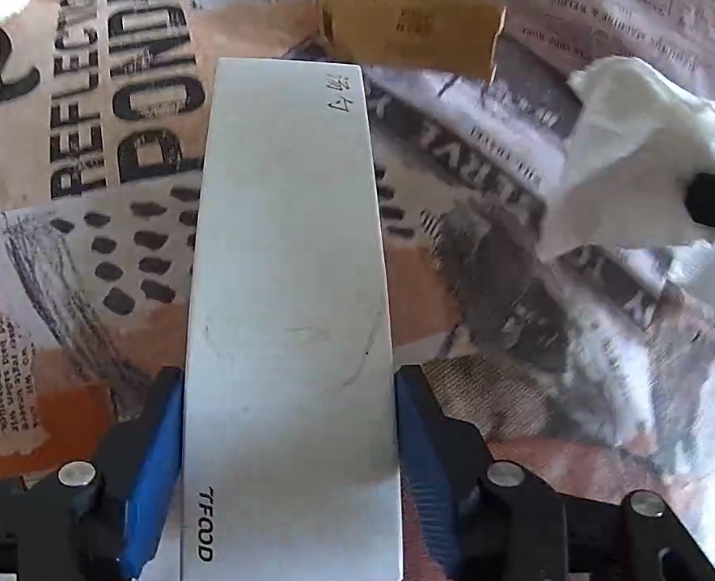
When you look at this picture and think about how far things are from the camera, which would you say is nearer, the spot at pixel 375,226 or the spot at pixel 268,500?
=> the spot at pixel 268,500
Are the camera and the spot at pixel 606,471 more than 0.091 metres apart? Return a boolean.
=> true
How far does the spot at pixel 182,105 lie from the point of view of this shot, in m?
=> 0.181 metres
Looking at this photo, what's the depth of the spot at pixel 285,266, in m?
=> 0.121 metres
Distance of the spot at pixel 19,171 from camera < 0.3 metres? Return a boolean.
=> true
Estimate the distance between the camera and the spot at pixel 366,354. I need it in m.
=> 0.116 metres
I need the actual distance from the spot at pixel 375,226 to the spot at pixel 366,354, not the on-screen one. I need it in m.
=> 0.035 metres
